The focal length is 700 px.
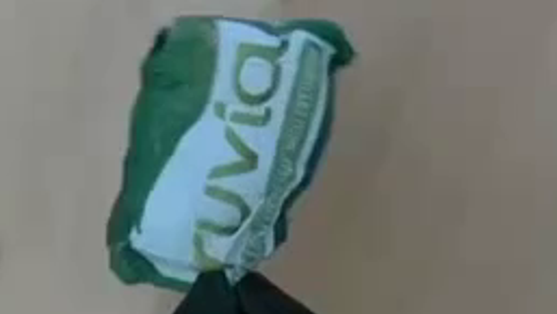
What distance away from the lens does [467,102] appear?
0.137 meters

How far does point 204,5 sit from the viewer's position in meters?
0.136

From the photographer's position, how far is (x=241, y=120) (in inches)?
4.06

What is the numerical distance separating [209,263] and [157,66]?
0.031 metres

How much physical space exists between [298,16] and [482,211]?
0.050m

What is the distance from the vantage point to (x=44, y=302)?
138mm

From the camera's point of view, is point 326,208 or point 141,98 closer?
point 141,98

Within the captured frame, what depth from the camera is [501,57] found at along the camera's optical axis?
0.137 meters

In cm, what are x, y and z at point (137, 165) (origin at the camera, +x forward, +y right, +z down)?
(10.5, -2.2, 0.1)

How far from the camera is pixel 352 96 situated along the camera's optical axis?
0.449ft

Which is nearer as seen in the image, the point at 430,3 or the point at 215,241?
the point at 215,241

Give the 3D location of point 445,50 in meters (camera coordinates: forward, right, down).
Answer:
(0.137, 0.030, -0.019)

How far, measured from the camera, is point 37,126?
0.136 meters

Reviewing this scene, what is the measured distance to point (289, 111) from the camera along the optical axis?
104mm

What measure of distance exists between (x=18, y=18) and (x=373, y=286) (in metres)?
0.088

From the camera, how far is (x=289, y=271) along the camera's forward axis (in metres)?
0.139

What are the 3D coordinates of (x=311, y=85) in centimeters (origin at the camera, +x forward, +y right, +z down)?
(10.5, 0.4, -1.0)

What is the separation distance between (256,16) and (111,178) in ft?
0.139

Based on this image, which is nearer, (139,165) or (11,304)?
(139,165)

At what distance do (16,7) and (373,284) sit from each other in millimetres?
89
